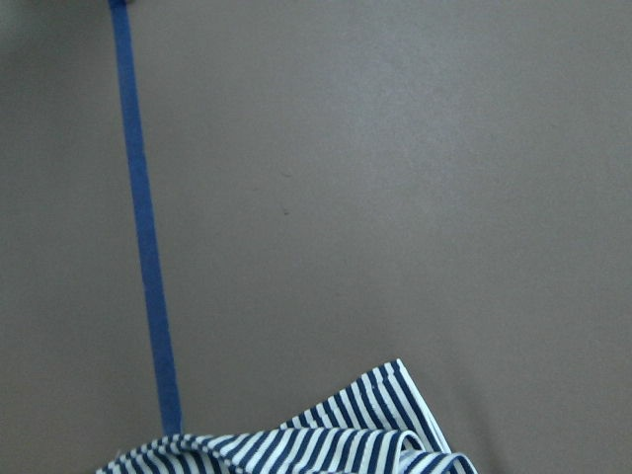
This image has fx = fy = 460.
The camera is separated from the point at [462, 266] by 9.0 in.
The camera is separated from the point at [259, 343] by 8.7 in.
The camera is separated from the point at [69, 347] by 8.8 in.
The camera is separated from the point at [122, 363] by 8.6 in.
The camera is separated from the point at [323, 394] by 8.4 in.
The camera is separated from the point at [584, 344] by 8.5 in.
